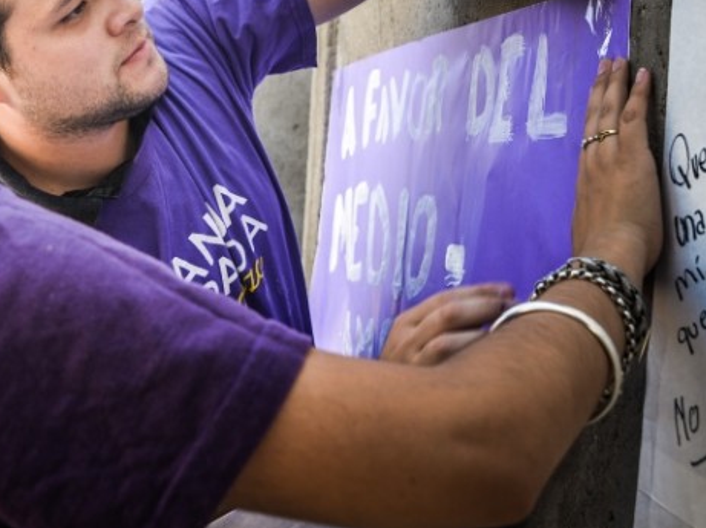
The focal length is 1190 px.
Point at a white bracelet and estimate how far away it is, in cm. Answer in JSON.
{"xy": [591, 329], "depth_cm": 56.9}
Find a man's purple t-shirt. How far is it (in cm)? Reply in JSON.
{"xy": [209, 205], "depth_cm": 99.9}
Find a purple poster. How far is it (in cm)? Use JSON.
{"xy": [455, 161], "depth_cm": 90.1}
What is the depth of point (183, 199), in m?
0.99
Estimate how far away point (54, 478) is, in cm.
48.6
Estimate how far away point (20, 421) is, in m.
0.48
